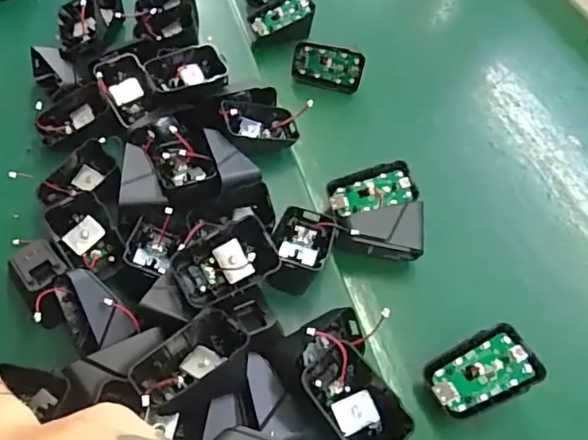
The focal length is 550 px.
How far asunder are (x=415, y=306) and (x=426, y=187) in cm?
13.1

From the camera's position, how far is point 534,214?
51.2 cm

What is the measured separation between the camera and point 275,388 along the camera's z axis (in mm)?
348

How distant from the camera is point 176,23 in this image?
1.875 feet

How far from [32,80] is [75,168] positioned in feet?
0.52

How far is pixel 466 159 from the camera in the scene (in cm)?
54.9

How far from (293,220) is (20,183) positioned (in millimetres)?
241

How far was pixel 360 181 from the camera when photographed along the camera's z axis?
0.47 metres

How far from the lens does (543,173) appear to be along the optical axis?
53.9cm

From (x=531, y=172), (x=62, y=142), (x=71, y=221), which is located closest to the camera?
(x=71, y=221)

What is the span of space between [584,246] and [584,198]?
54 millimetres

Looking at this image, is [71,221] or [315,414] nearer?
[315,414]

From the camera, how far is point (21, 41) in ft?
1.90

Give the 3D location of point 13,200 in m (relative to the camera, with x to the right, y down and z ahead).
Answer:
(-0.243, -0.017, 0.449)

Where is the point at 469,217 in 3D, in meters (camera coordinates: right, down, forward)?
(0.151, -0.002, 0.507)

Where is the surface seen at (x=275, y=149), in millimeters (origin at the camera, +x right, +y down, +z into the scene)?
(-20, -64, 498)

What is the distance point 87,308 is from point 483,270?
0.32 metres

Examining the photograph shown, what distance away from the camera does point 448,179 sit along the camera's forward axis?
0.54 meters

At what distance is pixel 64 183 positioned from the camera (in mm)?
449

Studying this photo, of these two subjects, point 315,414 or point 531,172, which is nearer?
point 315,414

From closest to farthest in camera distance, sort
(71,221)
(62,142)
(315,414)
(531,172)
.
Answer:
(315,414) → (71,221) → (62,142) → (531,172)

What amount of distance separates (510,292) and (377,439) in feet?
0.63

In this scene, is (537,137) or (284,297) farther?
(537,137)
